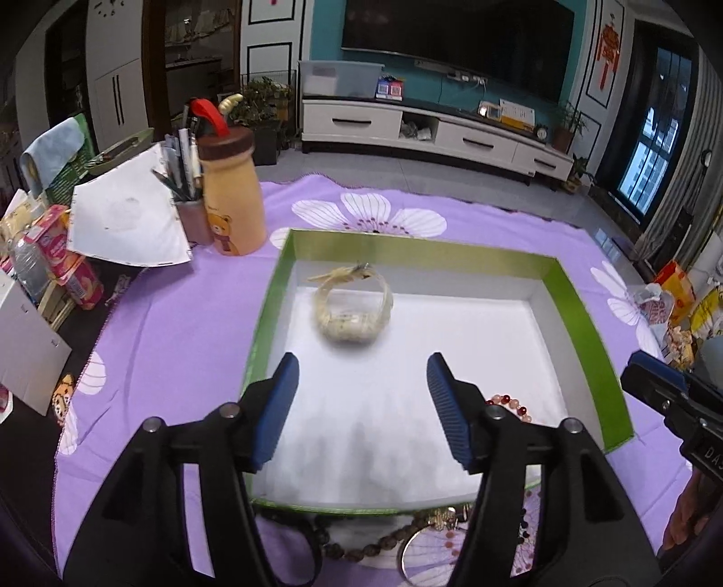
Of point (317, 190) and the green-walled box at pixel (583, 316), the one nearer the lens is the green-walled box at pixel (583, 316).
